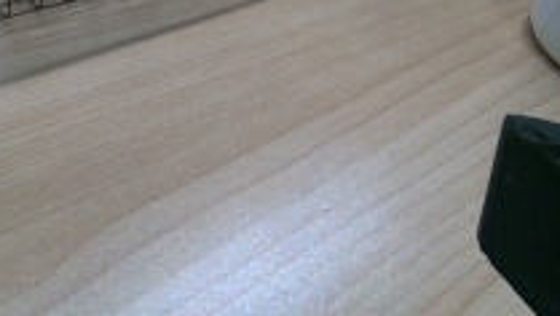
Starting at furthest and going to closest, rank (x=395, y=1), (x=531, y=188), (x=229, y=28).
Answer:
1. (x=395, y=1)
2. (x=229, y=28)
3. (x=531, y=188)

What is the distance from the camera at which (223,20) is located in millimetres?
233

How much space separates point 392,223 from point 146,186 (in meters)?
0.076

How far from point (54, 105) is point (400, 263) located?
0.118 meters

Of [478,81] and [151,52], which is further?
[478,81]

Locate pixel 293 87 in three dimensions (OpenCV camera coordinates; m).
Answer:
(0.004, -0.026, 0.216)

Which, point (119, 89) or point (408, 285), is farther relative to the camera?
point (119, 89)

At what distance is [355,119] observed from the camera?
0.696ft

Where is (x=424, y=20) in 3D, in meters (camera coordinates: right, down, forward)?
(0.060, -0.060, 0.264)

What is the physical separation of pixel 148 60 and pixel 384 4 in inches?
4.48

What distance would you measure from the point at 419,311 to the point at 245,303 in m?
0.048

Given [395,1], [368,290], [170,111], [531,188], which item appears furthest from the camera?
[395,1]

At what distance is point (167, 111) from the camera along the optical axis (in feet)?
0.635

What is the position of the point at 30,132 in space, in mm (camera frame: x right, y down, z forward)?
(-79, -8, 174)

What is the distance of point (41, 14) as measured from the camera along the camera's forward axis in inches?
8.30

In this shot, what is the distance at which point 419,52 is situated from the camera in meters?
0.247

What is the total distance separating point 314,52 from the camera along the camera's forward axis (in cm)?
23.2

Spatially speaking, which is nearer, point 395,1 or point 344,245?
point 344,245

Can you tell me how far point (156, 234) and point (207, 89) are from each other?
63mm

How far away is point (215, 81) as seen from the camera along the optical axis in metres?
0.209

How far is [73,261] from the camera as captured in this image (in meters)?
0.150

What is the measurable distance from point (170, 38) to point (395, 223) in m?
0.105

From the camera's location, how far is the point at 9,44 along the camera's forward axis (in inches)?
7.74
